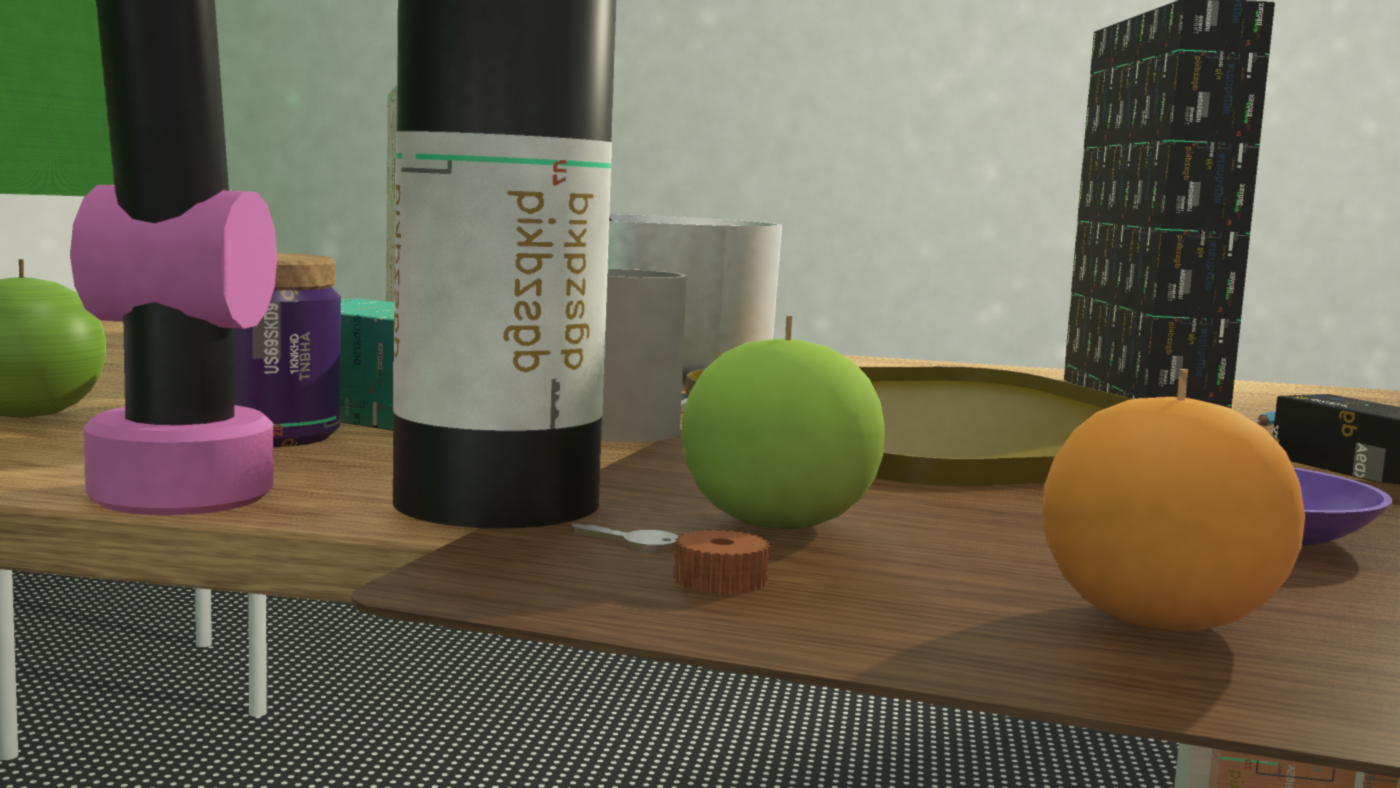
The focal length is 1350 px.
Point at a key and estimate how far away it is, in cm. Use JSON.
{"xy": [632, 538], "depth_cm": 52.3}
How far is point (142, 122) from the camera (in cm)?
52.8
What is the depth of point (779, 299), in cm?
426.9
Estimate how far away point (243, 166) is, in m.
4.585
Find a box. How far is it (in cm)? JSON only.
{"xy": [1168, 199], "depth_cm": 87.7}
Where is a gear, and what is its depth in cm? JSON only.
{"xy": [721, 561], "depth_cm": 46.7}
